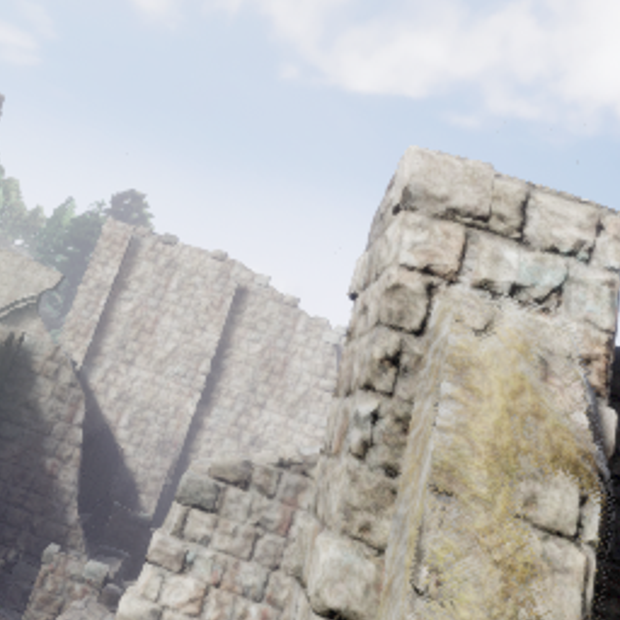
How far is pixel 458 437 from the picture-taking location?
11.8ft

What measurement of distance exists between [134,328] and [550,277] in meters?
30.1

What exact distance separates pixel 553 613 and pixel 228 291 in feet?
99.7

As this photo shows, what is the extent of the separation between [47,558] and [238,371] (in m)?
16.8

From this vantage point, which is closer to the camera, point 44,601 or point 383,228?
point 383,228

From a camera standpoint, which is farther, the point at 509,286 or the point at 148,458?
the point at 148,458

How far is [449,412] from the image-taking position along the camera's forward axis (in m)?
3.72

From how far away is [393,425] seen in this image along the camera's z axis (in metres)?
4.43

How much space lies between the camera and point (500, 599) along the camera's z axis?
337cm

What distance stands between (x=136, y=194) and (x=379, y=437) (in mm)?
73981

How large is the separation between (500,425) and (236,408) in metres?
30.2

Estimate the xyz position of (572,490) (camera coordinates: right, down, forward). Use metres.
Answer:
(1.12, 0.72, 3.67)

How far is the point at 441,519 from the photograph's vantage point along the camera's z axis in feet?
12.2

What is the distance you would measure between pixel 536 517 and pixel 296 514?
10168 mm

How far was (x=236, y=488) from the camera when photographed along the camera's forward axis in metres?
13.4

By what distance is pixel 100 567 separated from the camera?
17.2 meters

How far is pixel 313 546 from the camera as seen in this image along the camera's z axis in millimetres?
4950

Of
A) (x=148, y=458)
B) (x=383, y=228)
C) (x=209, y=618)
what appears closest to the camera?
(x=383, y=228)

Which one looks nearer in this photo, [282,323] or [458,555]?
[458,555]

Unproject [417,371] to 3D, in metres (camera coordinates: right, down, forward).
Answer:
(0.58, 0.29, 4.49)

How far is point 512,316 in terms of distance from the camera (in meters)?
4.11

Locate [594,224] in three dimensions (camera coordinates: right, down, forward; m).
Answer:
(1.68, -0.55, 4.69)

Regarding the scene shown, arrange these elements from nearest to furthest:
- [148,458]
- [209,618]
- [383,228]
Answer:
[383,228] → [209,618] → [148,458]
